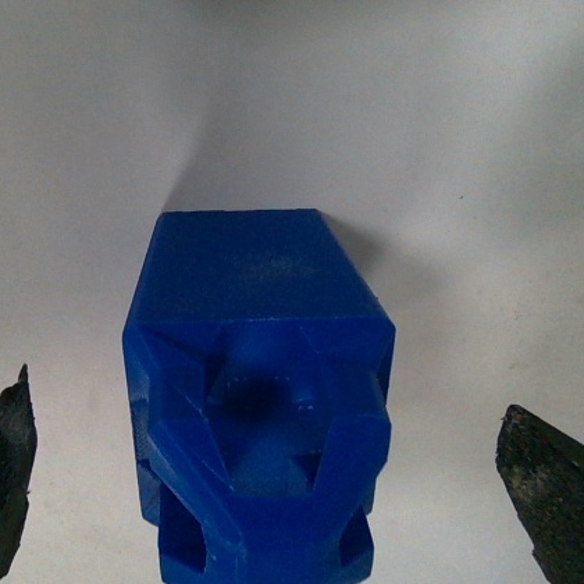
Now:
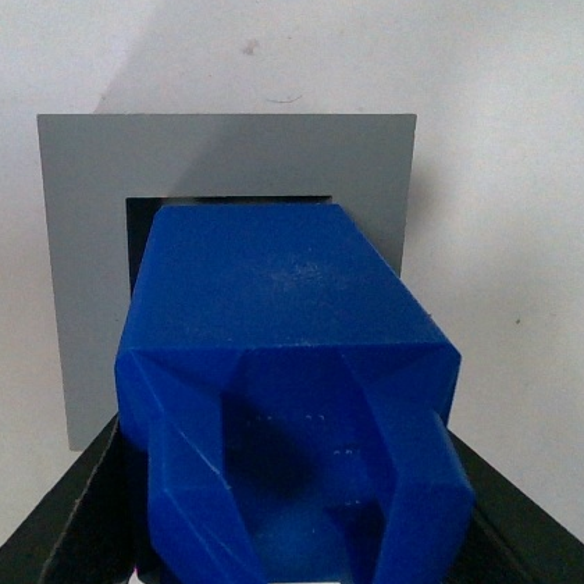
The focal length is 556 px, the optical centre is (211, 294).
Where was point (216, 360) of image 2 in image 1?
moved
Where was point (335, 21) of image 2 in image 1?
out of view
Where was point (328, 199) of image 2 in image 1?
moved
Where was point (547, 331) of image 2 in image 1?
out of view
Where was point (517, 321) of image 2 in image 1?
out of view
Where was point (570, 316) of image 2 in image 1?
out of view
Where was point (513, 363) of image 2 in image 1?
out of view
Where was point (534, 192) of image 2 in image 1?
out of view
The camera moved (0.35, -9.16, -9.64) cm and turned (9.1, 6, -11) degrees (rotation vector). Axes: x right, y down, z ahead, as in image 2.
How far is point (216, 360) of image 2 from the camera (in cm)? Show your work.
In image 1: it moved, so can't triangulate
Depth by eye ≈ 6.9 cm
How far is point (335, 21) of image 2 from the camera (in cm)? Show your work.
In image 1: out of view, so can't triangulate
Depth by eye ≈ 19.7 cm
